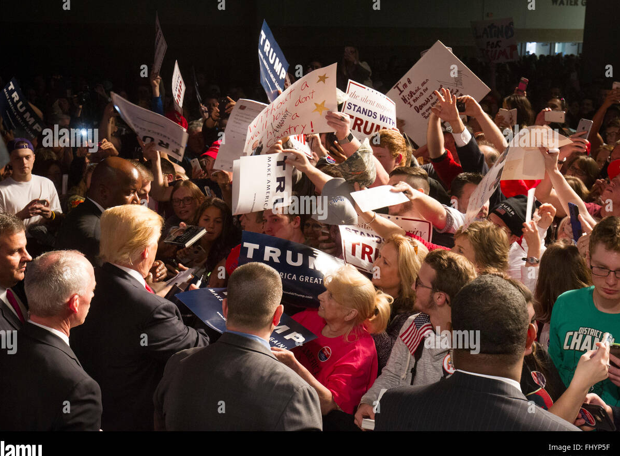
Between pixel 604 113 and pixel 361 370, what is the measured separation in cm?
563

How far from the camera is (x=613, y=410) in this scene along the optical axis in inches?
102

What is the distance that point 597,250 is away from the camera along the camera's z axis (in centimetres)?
286

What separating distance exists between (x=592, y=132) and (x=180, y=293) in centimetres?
540

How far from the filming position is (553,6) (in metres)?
19.8

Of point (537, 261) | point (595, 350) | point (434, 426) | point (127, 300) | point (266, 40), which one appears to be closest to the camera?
point (434, 426)

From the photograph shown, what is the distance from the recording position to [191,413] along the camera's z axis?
7.67 feet

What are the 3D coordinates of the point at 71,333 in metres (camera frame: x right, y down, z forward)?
(-1.06, 0.47, 2.95)

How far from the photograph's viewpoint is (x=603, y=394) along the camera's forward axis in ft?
9.06

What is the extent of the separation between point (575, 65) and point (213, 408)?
14958 mm

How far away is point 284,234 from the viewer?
3858 mm

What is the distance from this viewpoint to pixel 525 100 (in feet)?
20.9

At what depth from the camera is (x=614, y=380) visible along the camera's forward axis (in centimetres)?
246

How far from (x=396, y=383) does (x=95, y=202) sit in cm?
225

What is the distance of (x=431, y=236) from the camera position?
3696mm

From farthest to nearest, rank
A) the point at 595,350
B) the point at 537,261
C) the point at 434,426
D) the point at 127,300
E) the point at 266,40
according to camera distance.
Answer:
1. the point at 266,40
2. the point at 537,261
3. the point at 127,300
4. the point at 595,350
5. the point at 434,426

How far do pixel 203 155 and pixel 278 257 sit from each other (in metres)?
2.62

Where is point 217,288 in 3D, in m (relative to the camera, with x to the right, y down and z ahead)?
(-0.48, 0.31, 3.44)

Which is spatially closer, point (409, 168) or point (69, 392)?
point (69, 392)

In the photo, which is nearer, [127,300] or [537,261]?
[127,300]

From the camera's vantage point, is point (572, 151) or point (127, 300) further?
point (572, 151)

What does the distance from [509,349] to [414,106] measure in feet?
11.5

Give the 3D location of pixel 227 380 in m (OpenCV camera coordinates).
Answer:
(-0.29, 0.53, 2.32)
